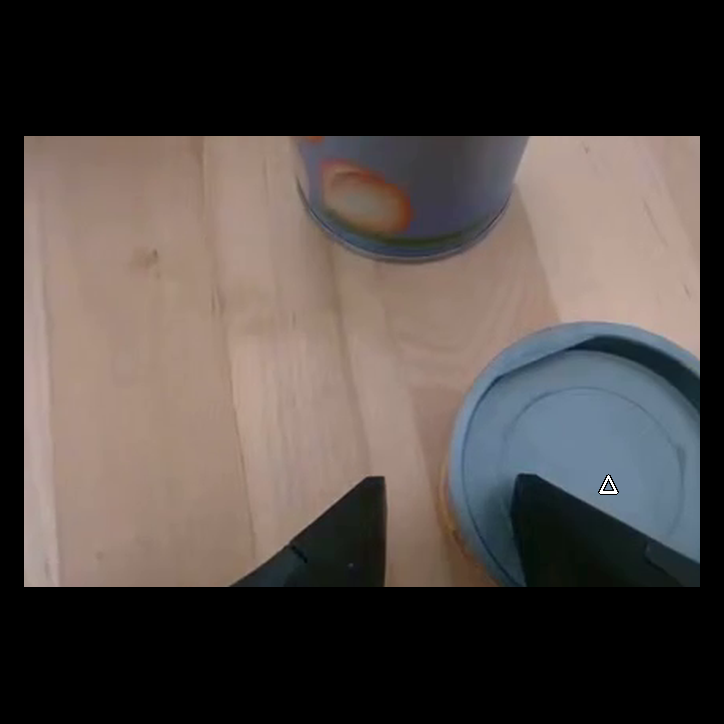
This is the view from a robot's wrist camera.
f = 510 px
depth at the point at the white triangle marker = 111 mm
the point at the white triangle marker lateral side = Right
